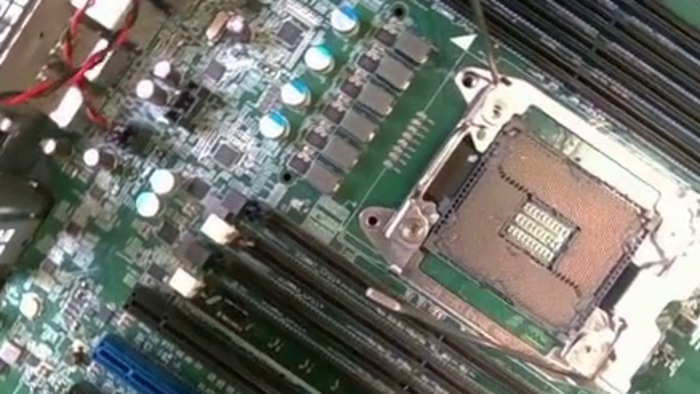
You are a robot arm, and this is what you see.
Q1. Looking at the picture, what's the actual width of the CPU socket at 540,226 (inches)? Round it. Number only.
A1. 3

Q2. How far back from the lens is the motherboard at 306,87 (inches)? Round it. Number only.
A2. 8

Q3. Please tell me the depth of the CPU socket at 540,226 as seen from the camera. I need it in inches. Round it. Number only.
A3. 8

